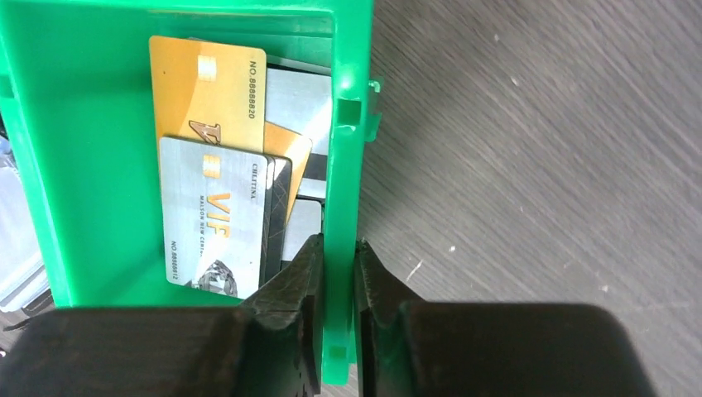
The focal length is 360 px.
Is the gripper's fingertip position short of the yellow card near (208, 74) after moving 0.048m forward? Return a boolean.
Answer: True
To bring the yellow card near (208, 74) over to the silver card near (213, 175), does the robot need to move it down or up in the image?
Answer: Down.
So in this frame, is the gripper off to the right or the left of the yellow card near (208, 74)?
Answer: Right.
